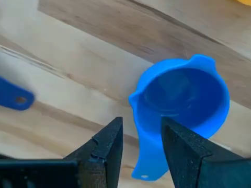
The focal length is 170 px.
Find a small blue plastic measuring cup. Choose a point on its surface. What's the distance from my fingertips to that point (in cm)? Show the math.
Where the fingertips would meet: at (144, 123), depth ≈ 10.9 cm
Small blue plastic measuring cup: at (182, 99), depth ≈ 17.4 cm
Ahead = object depth − fingertip depth = 17.4 − 10.9 = 6.5 cm
Right of the fingertips ≈ 4.6 cm
Down from the fingertips ≈ -1.3 cm
Total distance = √(ahead² + right² + down²) = √(6.5² + 4.6² + (-1.3)²) = 8.1 cm
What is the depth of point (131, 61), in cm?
16.6
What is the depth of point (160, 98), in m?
0.17
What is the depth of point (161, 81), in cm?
16.7
